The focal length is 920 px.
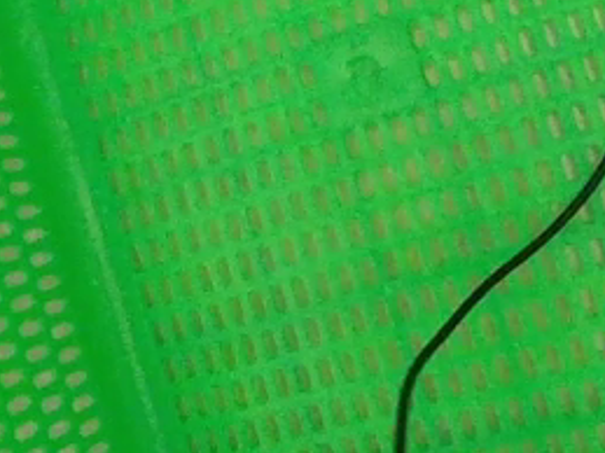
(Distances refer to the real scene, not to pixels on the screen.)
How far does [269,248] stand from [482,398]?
0.234ft

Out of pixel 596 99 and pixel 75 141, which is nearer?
pixel 596 99

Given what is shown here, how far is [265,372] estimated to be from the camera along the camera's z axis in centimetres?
26.9

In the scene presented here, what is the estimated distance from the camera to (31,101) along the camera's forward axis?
0.27m

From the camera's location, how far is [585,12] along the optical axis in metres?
0.25

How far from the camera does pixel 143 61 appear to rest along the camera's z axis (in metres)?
0.27

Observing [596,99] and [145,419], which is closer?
[596,99]

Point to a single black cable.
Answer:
(575, 206)

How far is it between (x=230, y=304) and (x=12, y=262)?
0.06 m

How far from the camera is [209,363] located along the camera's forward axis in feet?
0.90

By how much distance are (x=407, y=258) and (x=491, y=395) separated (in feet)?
0.14

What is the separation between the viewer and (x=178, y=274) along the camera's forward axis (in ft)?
0.89

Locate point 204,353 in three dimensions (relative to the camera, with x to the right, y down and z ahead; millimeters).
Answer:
(-29, 37, 273)

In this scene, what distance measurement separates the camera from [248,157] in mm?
266

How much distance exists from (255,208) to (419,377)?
0.215 ft

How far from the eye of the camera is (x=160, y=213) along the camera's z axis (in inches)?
10.73

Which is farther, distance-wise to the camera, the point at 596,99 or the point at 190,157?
the point at 190,157

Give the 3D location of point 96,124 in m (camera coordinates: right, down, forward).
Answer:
(-0.063, -0.031, 0.274)
